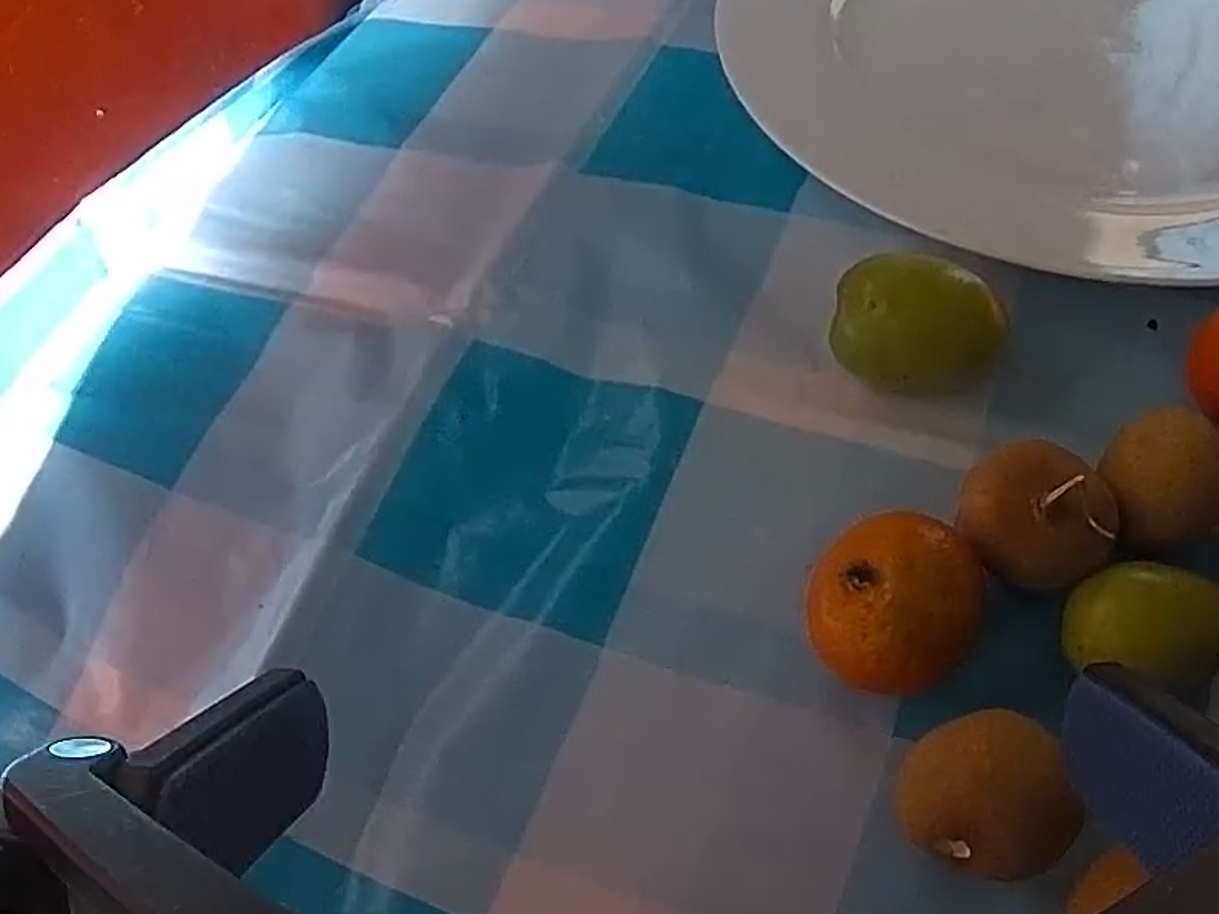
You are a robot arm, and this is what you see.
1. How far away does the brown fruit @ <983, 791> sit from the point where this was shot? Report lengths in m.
0.170 m
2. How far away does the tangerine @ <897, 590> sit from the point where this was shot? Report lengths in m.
0.185 m
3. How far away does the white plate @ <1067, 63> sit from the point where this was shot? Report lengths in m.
0.290 m
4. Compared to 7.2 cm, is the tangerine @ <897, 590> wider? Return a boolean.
false
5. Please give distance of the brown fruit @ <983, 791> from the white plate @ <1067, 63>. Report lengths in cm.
20.2 cm
